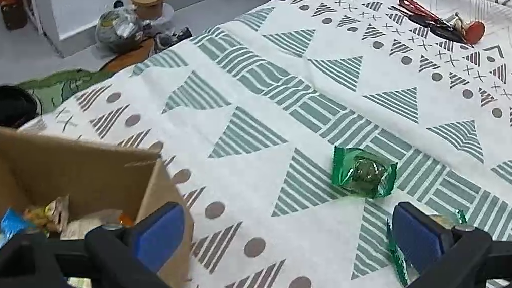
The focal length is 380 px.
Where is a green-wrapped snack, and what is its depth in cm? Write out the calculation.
Position in the image: (358, 171)
Endpoints: (332, 164), (394, 181)
Size in the image = √((394 − 332)² + (181 − 164)²) = 64 px
True size ≈ 5.7 cm
Depth = focal length × true size / size in the image = 380 × 5.7 / 64 = 33.8 cm
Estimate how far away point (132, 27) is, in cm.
118.7
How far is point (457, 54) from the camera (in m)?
0.514
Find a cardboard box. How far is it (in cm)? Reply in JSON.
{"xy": [15, 169], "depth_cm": 24.1}
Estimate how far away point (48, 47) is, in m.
1.252
